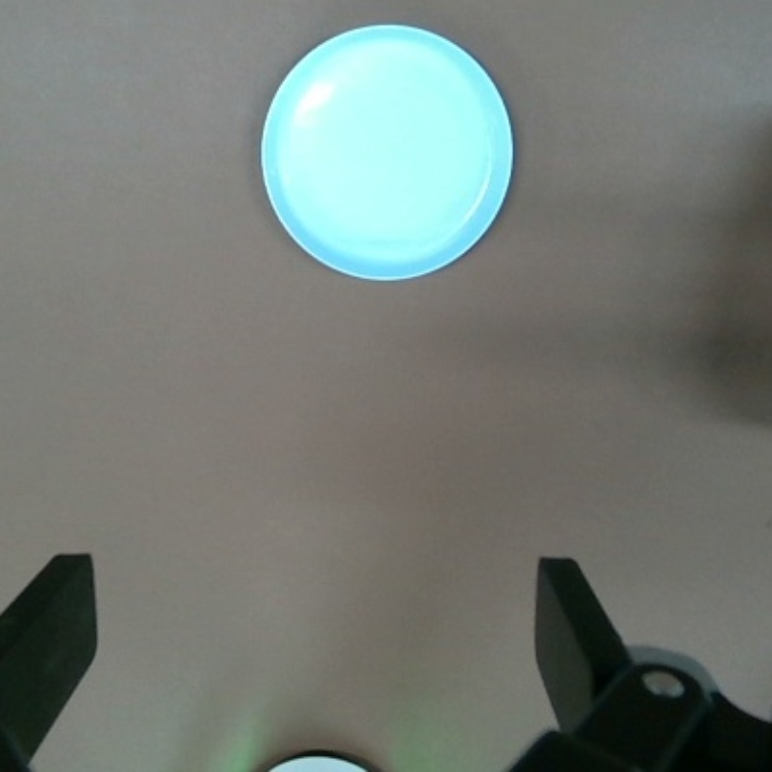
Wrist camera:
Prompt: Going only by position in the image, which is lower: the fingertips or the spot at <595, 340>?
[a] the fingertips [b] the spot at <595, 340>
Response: [a]

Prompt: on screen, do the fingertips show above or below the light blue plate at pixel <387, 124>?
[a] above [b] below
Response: [b]

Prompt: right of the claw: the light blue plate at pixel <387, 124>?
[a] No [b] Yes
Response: [b]

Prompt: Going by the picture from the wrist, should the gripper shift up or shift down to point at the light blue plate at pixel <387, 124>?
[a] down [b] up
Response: [b]

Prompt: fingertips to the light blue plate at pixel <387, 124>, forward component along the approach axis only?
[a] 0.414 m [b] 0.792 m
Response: [a]

